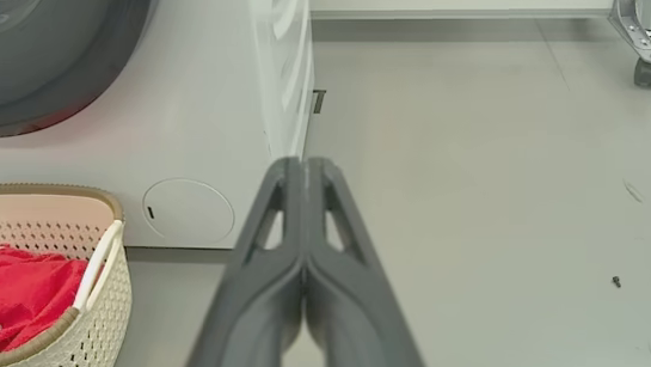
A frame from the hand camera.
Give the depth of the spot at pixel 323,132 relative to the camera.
The spot at pixel 323,132 sits 96.2 centimetres from the camera.
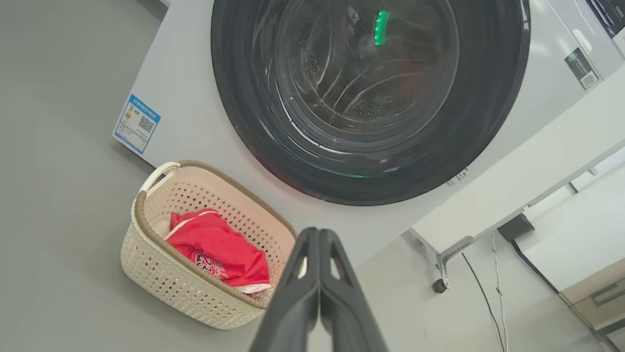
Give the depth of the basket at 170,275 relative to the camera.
The basket at 170,275 sits 41.8 centimetres from the camera.
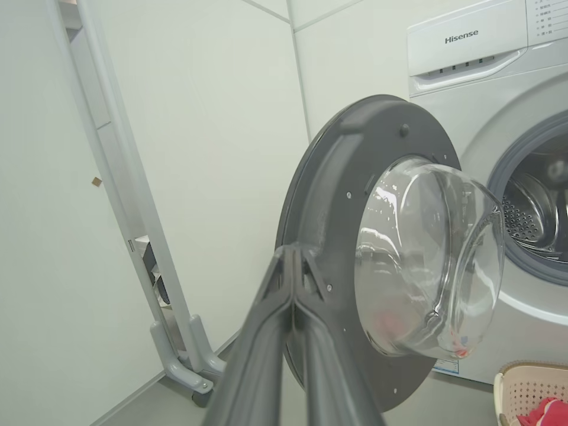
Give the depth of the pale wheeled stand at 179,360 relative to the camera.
The pale wheeled stand at 179,360 sits 87.5 centimetres from the camera.
